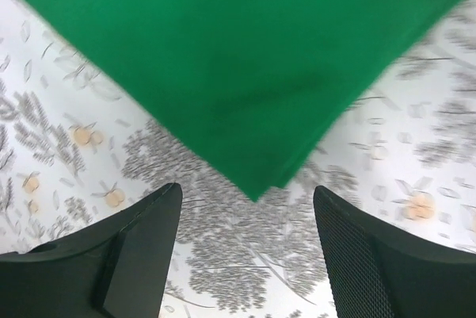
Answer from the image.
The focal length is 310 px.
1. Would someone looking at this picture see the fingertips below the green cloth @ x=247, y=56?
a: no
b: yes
b: yes
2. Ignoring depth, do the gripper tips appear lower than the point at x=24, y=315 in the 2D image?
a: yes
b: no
b: no
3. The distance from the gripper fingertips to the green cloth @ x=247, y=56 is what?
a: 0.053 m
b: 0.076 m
b: 0.076 m
